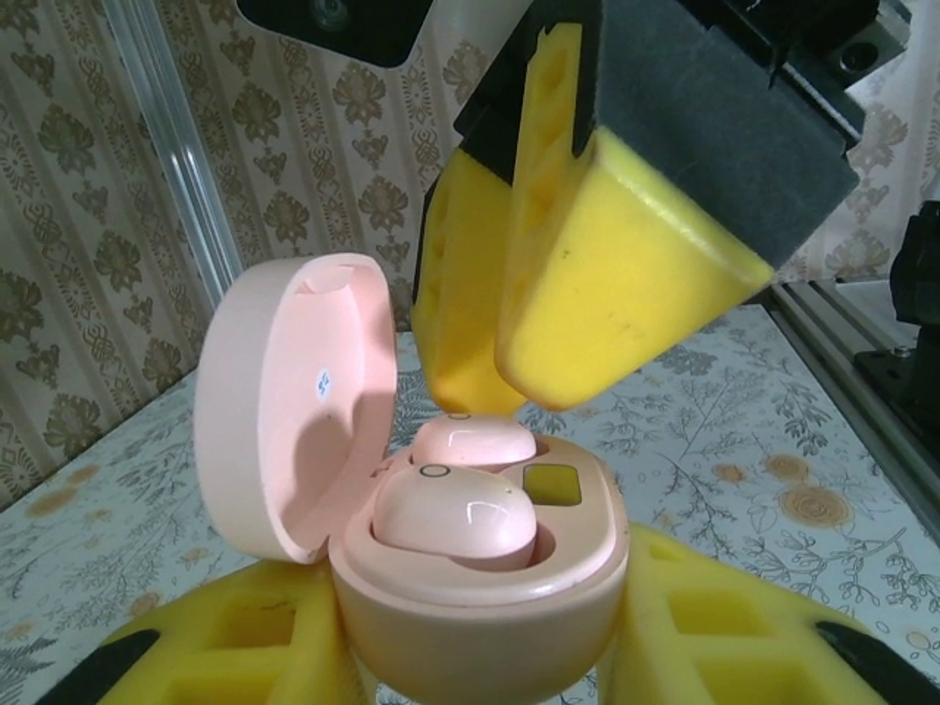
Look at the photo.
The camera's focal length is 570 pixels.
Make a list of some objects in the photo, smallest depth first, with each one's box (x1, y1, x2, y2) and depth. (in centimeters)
- pink wireless earbud: [373, 464, 538, 570], 6.8 cm
- pink wireless earbud: [411, 414, 536, 470], 9.4 cm

